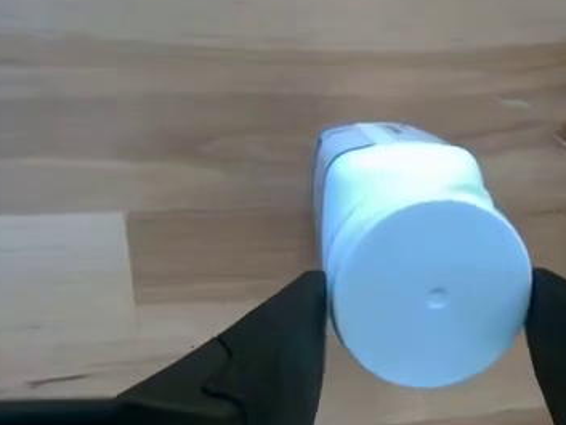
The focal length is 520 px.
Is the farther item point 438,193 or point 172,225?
point 172,225

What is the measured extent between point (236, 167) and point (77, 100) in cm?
5.0

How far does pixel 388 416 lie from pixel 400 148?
0.127 m

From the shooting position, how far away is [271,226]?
0.588 ft

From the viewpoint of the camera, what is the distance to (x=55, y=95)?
0.551ft

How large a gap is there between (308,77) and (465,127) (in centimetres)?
5.6

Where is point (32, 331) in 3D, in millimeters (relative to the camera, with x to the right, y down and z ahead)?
(-79, 38, 186)

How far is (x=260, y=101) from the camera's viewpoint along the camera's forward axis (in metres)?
0.169

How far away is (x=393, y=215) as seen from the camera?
0.088 metres

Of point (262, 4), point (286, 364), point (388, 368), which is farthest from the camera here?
point (262, 4)

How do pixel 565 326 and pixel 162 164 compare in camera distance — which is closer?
pixel 565 326

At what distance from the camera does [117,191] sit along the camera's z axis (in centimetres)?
17.5

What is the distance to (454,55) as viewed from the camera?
0.166 m

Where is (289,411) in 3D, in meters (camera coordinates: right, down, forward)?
(0.001, 0.029, 0.077)

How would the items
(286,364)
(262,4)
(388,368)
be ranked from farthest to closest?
(262,4), (388,368), (286,364)

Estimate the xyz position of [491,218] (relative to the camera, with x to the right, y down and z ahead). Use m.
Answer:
(0.037, 0.001, 0.088)

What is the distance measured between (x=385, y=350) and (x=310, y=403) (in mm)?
17

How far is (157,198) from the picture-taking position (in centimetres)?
17.6

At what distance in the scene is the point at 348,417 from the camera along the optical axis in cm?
19.8

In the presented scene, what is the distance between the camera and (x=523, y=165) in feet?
0.575

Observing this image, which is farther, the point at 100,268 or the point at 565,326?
the point at 100,268

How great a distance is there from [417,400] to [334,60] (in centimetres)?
13.1

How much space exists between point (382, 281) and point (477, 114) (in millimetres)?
104
